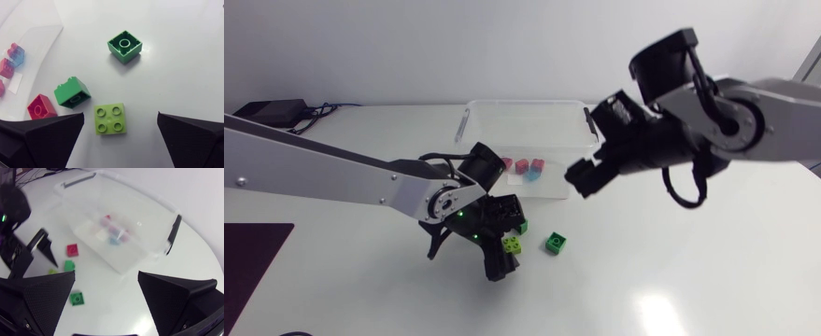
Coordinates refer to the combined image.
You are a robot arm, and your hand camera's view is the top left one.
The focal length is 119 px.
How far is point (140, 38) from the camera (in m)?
0.168
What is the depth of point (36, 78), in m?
0.162
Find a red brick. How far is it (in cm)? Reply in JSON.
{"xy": [42, 107], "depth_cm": 12.6}
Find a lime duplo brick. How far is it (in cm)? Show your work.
Location: (110, 119)
Edge pixels: (108, 104), (111, 134)
Size in pixels = √((111 - 108)² + (134 - 104)²) = 30 px
Actual size ≈ 3.1 cm
Distance = focal length · actual size / size in pixels = 119 · 3.1 / 30 = 12.3 cm
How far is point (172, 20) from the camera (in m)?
0.178
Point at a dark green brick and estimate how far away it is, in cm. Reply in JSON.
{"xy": [72, 92], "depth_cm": 11.6}
